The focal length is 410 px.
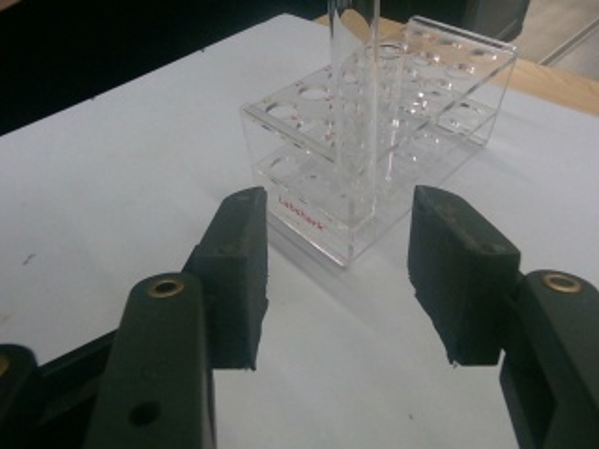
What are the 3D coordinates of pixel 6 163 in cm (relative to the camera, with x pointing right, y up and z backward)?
(-22.3, 4.6, -31.4)

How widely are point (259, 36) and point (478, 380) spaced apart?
40.6 centimetres

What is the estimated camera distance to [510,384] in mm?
72

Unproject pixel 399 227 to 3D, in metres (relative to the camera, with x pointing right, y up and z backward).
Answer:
(0.062, -0.002, -0.249)

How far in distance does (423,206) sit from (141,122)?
30.8 cm

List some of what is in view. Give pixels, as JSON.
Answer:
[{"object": "clear rack", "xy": [382, 141]}]

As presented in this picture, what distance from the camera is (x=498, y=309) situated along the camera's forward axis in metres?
0.076

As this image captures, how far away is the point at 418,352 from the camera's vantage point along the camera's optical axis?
0.637 feet

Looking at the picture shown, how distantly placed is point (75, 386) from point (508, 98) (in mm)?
369

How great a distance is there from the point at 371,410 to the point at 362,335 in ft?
0.118

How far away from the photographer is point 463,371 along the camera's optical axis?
0.187 meters

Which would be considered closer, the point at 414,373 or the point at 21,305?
the point at 414,373

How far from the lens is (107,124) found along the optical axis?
0.345 m

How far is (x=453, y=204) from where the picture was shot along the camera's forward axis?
0.298 ft

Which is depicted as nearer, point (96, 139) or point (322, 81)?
point (322, 81)

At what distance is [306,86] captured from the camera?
233mm

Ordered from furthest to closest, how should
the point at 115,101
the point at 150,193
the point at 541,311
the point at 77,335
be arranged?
the point at 115,101
the point at 150,193
the point at 77,335
the point at 541,311

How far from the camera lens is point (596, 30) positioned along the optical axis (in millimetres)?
1962
